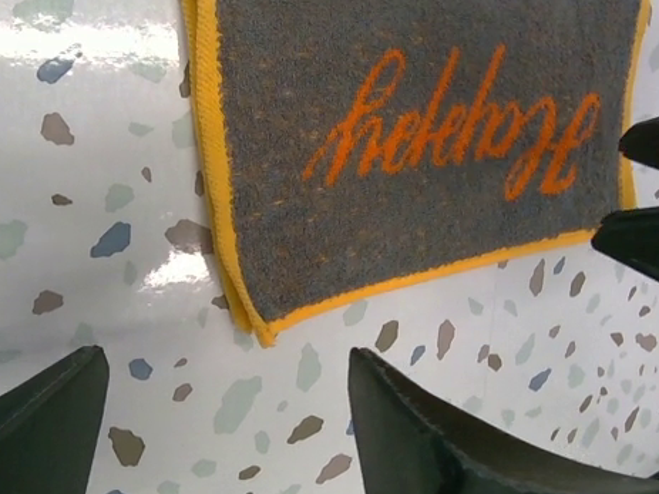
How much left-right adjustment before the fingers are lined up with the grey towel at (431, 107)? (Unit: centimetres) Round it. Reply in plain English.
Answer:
Something like 8 centimeters to the right.
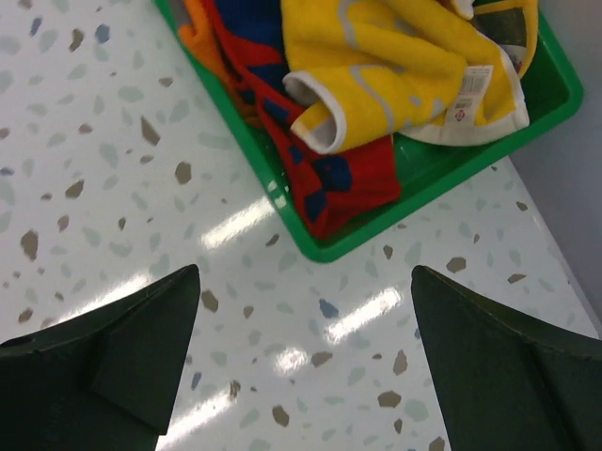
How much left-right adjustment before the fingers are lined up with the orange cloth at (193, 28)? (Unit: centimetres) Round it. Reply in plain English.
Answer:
Something like 7 centimeters to the left.
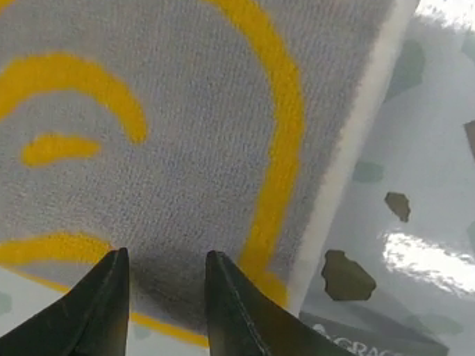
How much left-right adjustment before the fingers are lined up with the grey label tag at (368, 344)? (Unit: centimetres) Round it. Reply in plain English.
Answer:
Something like 7 centimeters to the right.
